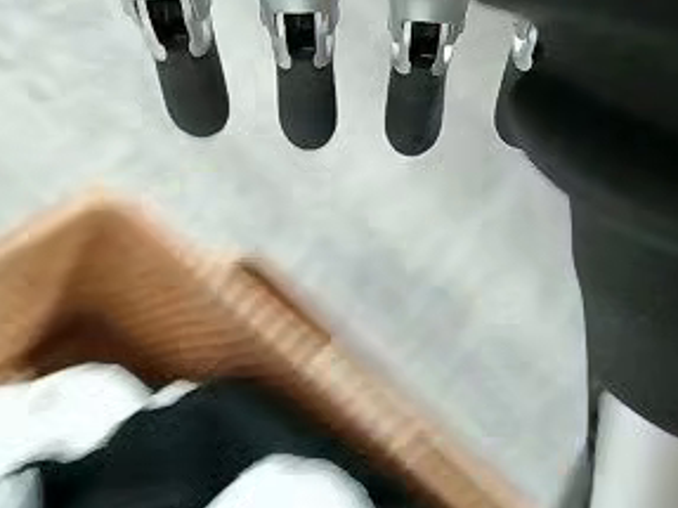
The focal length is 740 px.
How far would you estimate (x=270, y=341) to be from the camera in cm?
35.1

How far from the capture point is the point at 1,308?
349mm

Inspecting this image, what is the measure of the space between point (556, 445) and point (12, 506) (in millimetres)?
564

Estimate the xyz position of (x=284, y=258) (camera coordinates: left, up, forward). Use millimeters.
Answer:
(50, -5, 683)

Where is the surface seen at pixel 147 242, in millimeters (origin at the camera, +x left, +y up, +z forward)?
(93, 6, 358)

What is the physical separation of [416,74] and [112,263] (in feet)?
0.810

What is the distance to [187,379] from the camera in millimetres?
380

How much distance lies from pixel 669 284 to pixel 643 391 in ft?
0.042

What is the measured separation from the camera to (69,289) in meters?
0.381

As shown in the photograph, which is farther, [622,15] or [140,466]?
[140,466]

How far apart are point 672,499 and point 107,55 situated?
0.741m

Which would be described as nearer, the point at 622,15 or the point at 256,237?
the point at 622,15

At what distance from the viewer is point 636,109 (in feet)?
0.193

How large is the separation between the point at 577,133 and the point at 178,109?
0.402 ft

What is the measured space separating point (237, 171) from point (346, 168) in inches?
5.16

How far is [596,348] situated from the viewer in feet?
0.240

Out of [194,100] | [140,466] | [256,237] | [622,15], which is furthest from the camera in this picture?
[256,237]

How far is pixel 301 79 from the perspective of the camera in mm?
175

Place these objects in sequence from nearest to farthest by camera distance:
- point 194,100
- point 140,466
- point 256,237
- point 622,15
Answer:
point 622,15, point 194,100, point 140,466, point 256,237

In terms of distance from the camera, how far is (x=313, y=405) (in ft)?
1.143

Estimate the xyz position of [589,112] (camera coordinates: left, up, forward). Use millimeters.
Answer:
(-21, 12, 61)

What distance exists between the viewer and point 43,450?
0.280 metres
